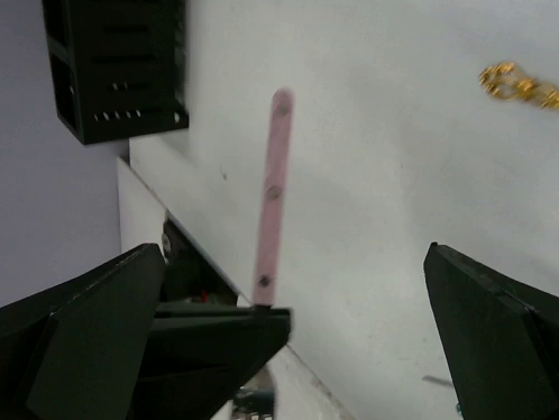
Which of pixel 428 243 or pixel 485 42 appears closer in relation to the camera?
pixel 485 42

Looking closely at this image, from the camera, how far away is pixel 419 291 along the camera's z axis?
1.112 feet

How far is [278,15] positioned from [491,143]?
8.62 inches

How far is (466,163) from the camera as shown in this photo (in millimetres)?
281

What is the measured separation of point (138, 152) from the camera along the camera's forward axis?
2.380 feet

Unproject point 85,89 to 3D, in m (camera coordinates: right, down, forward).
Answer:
(-0.204, -0.127, 0.464)

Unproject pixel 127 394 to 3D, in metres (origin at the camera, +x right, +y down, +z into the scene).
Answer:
(-0.041, 0.050, 0.122)

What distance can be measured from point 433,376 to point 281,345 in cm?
18.8

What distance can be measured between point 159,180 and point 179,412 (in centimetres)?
50.4

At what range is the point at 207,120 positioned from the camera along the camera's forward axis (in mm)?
526

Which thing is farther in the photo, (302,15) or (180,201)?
(180,201)

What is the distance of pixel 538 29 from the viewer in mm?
227

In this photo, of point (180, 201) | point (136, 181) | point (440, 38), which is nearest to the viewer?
point (440, 38)

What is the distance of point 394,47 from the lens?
300mm

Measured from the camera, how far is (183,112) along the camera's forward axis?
1.816 feet

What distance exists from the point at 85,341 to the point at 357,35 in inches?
11.48

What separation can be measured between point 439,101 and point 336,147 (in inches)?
4.09

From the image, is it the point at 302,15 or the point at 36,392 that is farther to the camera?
the point at 302,15

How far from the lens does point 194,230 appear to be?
2.068 ft

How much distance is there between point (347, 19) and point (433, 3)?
2.91 inches

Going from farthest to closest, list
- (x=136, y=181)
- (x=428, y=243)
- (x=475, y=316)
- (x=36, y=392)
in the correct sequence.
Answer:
(x=136, y=181)
(x=428, y=243)
(x=475, y=316)
(x=36, y=392)

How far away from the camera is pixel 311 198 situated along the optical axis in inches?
16.17

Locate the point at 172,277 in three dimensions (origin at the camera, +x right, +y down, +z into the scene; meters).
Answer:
(-0.146, 0.092, 0.612)
